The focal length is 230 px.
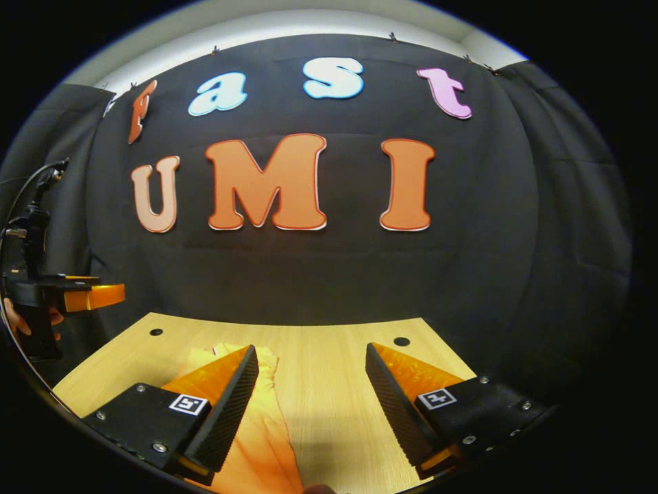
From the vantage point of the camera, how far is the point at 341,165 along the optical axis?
0.554m

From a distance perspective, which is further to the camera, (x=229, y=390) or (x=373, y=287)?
(x=373, y=287)

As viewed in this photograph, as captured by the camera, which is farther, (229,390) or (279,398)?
(279,398)

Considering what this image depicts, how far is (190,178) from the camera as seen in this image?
55.7 centimetres

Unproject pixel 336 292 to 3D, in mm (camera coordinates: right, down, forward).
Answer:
(26, 158, 663)

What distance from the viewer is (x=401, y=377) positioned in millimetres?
95

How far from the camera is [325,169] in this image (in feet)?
1.826

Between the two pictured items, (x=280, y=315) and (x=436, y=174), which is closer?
(x=436, y=174)

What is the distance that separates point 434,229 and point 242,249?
57.9 centimetres

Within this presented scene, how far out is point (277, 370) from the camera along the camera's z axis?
0.442 metres

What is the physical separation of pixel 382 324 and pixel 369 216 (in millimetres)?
407

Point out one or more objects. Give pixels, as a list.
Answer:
- shirt (258,439)

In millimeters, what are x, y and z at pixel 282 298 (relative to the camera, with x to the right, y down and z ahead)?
(-145, 182, 663)

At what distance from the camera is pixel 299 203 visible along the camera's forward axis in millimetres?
578

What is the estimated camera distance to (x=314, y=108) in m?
0.507

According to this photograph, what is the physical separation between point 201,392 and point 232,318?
701 mm

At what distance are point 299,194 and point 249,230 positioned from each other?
184mm

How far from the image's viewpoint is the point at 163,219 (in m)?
0.581
